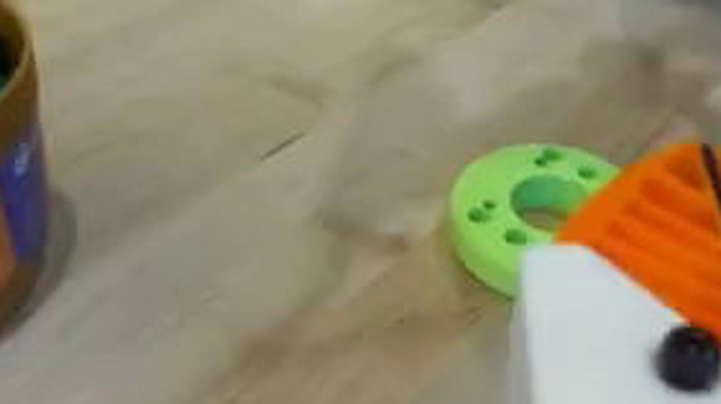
Q1. I need to know which of the spot at pixel (274, 39) and the spot at pixel (187, 228) is farther from the camera.
A1. The spot at pixel (274, 39).

Q2. Which of the spot at pixel (77, 372) and the spot at pixel (412, 228) is at the greater distance from the camera?
A2. The spot at pixel (412, 228).

Q3. What is the distance between the camera and the spot at pixel (210, 116)? A rough figure will do. Say it as you would aloud.
A3. Forty-seven centimetres.

Q4. For my depth test, please say which of the spot at pixel (223, 384) and the spot at pixel (152, 218) is the farther object.
A4. The spot at pixel (152, 218).

Q5. how far is the spot at pixel (210, 116) from the spot at pixel (152, 218) in real life
A rough figure will do. Say it as you would aloud.
A5. Eight centimetres.

Q6. Using depth, how far is the spot at pixel (223, 384) from the spot at pixel (274, 39)? A rough figure will do. Say it as you would aloud.
A6. Twenty-four centimetres.

Q7. What's the length of the vector from the spot at pixel (187, 228) to the spot at pixel (77, 372)? A rough figure will do. Say it as you would aloud.
A7. Eight centimetres.

